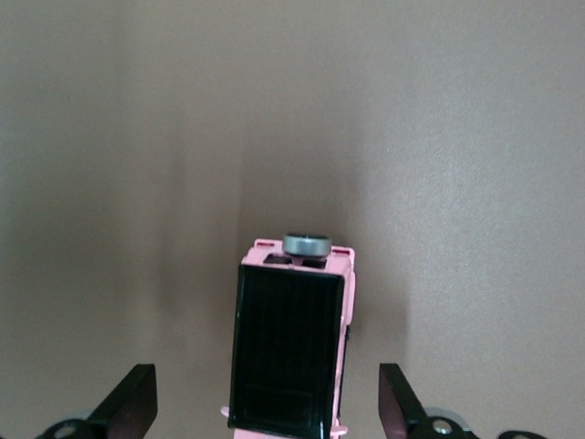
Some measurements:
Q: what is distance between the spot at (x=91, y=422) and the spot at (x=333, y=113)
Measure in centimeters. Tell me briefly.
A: The distance separating the spot at (x=91, y=422) and the spot at (x=333, y=113) is roughly 15.8 cm.
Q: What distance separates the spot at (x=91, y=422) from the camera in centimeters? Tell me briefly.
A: The z-distance from the camera to the spot at (x=91, y=422) is 11.1 cm.
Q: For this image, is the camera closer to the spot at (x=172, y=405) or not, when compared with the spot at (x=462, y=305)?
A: no
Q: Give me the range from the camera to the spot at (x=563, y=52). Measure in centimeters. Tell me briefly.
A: The depth of the spot at (x=563, y=52) is 16.8 cm.
